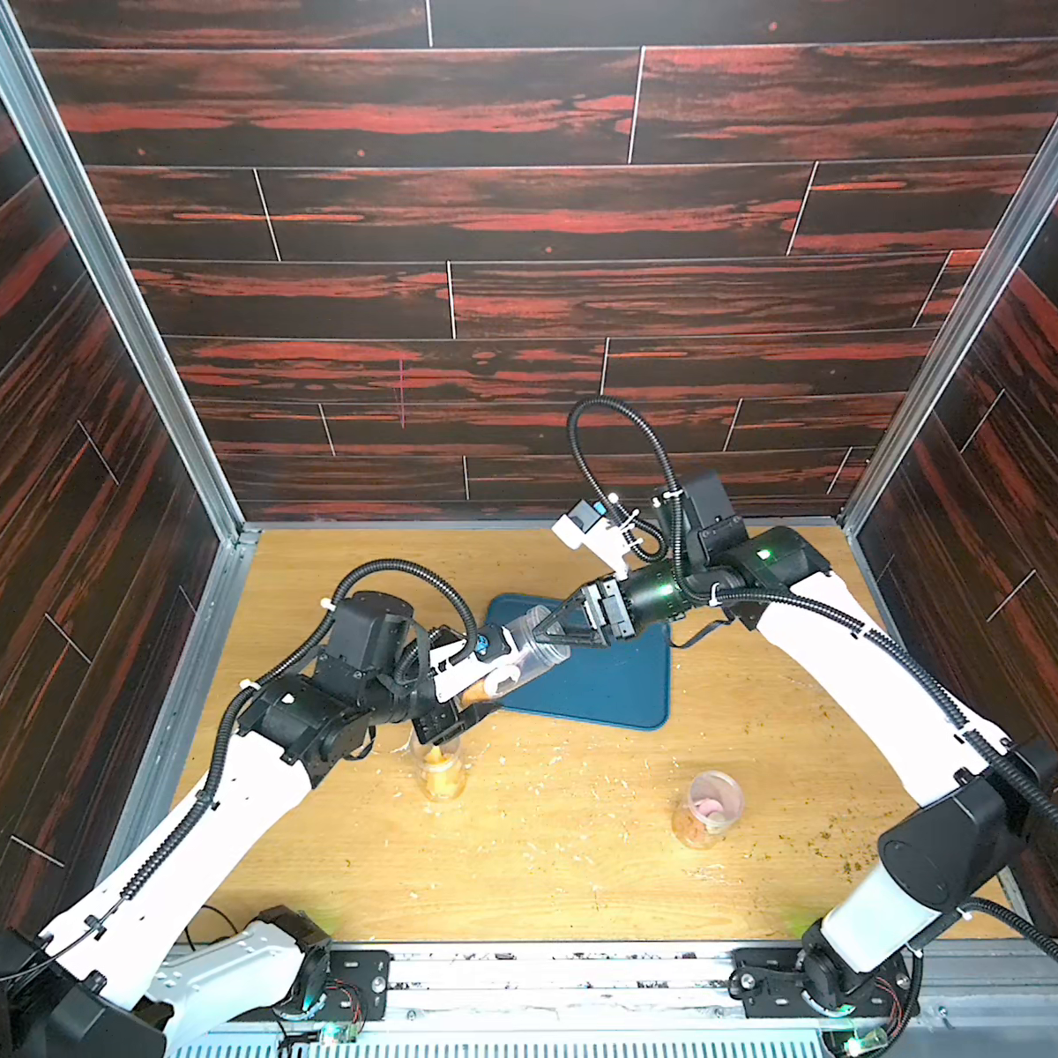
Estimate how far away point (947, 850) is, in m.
0.443
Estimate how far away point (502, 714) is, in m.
0.969
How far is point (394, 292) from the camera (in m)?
0.887
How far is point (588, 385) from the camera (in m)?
1.009
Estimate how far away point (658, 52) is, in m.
0.694
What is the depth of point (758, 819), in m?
0.877
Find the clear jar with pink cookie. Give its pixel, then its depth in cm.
(712, 809), 83.7 cm
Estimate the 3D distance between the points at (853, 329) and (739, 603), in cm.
64.9
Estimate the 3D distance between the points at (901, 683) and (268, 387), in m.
0.939
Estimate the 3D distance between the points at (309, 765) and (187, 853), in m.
0.099
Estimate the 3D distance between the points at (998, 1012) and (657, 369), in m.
0.916
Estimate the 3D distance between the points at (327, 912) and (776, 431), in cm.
99.4
